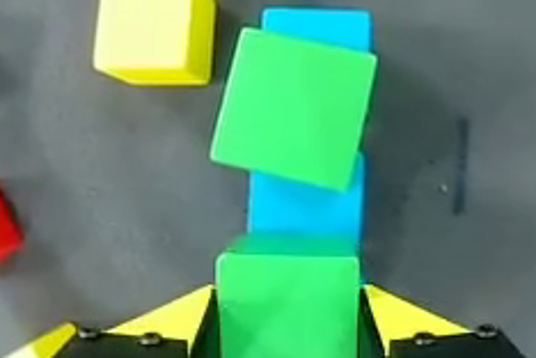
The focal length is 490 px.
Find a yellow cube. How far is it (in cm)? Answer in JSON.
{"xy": [156, 17], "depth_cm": 13.4}
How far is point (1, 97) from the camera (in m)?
0.166
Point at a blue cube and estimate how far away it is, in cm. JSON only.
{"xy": [287, 207], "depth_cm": 12.6}
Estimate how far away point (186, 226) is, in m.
0.157
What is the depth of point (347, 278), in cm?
9.7
